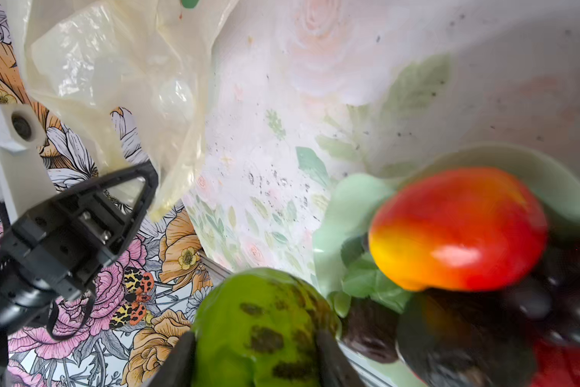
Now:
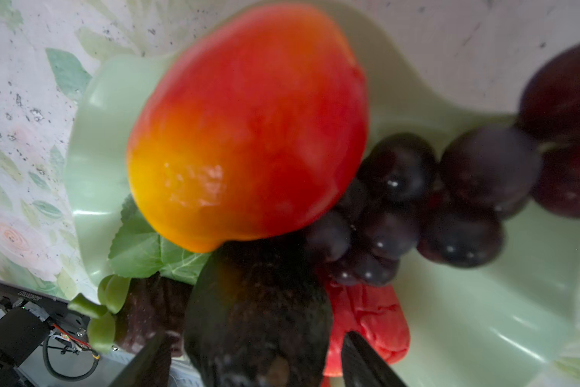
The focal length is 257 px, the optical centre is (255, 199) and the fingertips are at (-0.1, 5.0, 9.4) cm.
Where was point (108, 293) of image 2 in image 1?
[336, 303]
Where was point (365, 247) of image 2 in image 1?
[568, 314]
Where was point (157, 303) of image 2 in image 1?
[369, 317]
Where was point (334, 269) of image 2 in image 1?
[543, 329]
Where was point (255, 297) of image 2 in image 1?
[454, 324]
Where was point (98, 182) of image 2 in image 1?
[329, 232]
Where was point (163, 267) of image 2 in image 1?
[373, 293]
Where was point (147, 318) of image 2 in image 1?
[362, 326]
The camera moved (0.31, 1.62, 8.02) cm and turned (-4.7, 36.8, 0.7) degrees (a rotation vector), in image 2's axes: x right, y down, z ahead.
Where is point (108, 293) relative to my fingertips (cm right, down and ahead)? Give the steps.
Same point in image 1: (336, 303)
Lens distortion: small
With the camera's turn undone = (336, 303) rotated by (4.7, -36.8, -0.7) degrees = (166, 280)
Shift in x = 166 - 108 = 58 px
Pixels from centre = 166 - 255 = -89 px
Depth = (focal length · move right - pixels from centre · move ahead) / shift = (257 · 0.31 - (-89) · 8.02) / 58 = (79.67 - (-713.78)) / 58 = 793.45 / 58 = 13.7 cm
Right of the camera ≈ -7.9 cm
Down from the camera ≈ 4.7 cm
From the fingertips = (right, down, depth) - fingertips = (-7.9, 4.7, 13.7) - (-0.1, 5.0, 9.4) = (-7.8, -0.3, 4.3) cm
Between the fingers? no
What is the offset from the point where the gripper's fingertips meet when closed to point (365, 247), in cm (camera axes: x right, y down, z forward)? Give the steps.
Same point in image 1: (568, 314)
Lens distortion: small
With the camera's turn undone = (568, 314) rotated by (4.7, -36.8, -0.7) degrees = (316, 253)
Shift in x = 316 - 365 = -49 px
Pixels from centre = 316 - 255 = 61 px
Depth = (focal length · move right - pixels from centre · move ahead) / shift = (257 · 0.31 - 61 · 8.02) / (-49) = (79.67 - 489.22) / (-49) = -409.55 / (-49) = 8.4 cm
Right of the camera = (x - centre x) · depth / focal length = (365 - 255) · 8.4 / 257 = 3.6 cm
Down from the camera = (y - centre y) · depth / focal length = (247 - 199) · 8.4 / 257 = 1.6 cm
From the fingertips = (right, down, depth) - fingertips = (3.6, 1.6, 8.4) - (-0.1, 5.0, 9.4) = (3.7, -3.4, -1.0) cm
Between the fingers? no
